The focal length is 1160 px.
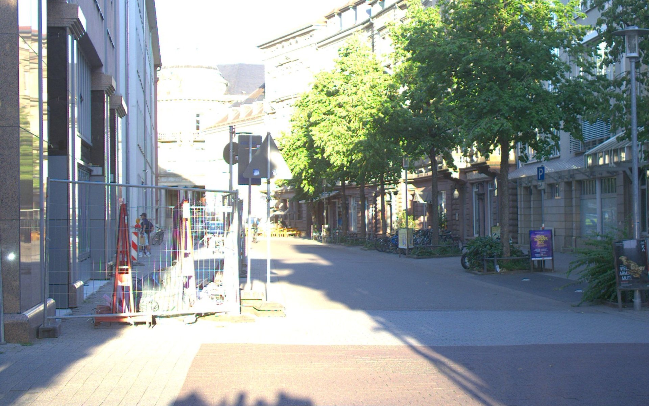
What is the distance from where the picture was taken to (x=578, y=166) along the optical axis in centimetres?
4344

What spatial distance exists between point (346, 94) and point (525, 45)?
1455 inches

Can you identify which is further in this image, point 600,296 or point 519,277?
point 519,277

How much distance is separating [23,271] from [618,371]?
732 cm

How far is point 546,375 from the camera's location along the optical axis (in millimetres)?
11412

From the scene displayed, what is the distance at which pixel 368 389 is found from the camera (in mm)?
10772

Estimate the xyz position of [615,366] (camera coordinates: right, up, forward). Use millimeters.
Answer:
(3089, -1757, 12209)

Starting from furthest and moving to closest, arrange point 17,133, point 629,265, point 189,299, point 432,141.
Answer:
point 432,141 → point 629,265 → point 189,299 → point 17,133

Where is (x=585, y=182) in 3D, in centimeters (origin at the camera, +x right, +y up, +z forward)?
(1050, 65, 4612)

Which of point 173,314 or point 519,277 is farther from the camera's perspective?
point 519,277

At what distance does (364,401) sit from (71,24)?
13.0m

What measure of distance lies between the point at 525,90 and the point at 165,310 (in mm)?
19165

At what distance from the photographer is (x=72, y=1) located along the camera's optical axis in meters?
21.1

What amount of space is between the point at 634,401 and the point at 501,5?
2532 cm

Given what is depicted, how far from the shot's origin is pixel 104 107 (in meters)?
31.5

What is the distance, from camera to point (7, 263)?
14162 millimetres

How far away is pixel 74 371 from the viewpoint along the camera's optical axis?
11851 millimetres

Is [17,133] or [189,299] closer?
[17,133]

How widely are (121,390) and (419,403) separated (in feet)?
9.27

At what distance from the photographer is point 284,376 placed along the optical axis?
11.7m

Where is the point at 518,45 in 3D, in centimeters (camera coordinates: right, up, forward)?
(585, 455, 3465)

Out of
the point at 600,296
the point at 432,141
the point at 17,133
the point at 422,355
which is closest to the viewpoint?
the point at 422,355

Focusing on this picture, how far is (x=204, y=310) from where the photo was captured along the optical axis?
676 inches
